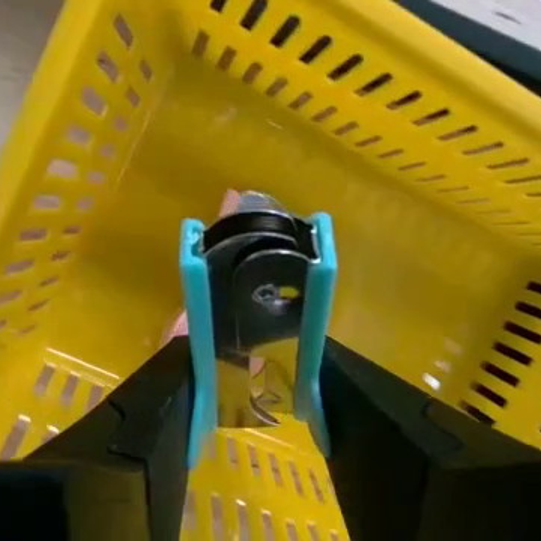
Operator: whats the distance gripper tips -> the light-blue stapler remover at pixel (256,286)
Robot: 0.030 m
